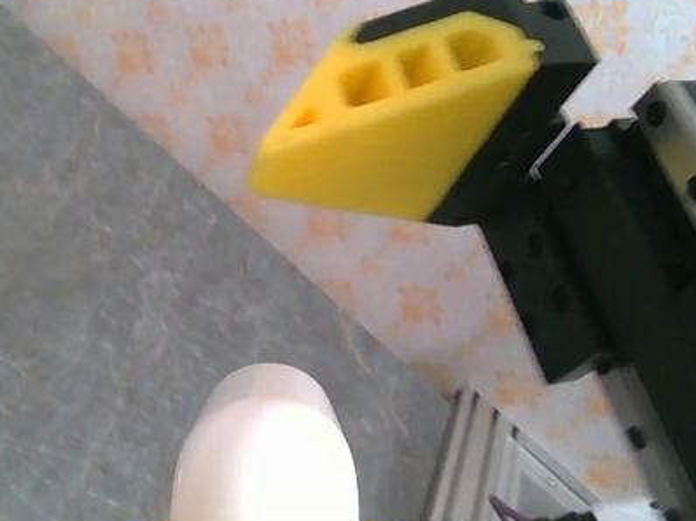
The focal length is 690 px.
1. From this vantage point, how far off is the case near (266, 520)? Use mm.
66 mm.
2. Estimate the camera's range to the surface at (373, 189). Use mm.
170 mm.
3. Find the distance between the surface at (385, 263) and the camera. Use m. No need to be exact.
0.77 m.
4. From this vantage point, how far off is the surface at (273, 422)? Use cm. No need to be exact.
7 cm.
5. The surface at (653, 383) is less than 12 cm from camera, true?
No.
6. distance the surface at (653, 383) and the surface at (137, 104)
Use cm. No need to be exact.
72 cm.
